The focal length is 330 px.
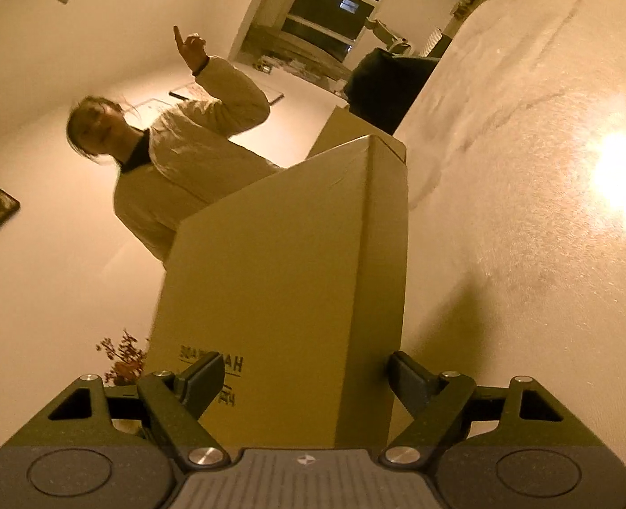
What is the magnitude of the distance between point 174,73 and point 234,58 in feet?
3.707

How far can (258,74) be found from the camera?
11.288 ft

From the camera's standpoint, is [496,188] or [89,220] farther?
[89,220]

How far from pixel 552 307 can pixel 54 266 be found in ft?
4.744

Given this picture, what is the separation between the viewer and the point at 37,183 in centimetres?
120.6

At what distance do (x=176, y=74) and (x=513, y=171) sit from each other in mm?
3283

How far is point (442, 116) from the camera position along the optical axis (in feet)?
1.197

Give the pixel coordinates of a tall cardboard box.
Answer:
(284, 283)

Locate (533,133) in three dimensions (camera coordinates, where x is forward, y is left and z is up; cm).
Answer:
(18.4, -15.2, 8.6)

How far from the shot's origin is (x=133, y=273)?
1191 millimetres

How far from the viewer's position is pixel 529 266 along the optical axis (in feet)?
0.500

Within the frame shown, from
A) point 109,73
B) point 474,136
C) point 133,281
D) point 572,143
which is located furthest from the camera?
point 109,73

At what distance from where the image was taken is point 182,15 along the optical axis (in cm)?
239.3

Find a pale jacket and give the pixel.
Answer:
(195, 162)

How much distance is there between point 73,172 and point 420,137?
168.6 cm

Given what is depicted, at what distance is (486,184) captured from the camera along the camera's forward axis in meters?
0.224

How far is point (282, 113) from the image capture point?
2871mm

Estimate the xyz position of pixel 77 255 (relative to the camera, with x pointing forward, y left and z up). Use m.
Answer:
(1.114, 0.953, 0.014)

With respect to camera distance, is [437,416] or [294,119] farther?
[294,119]
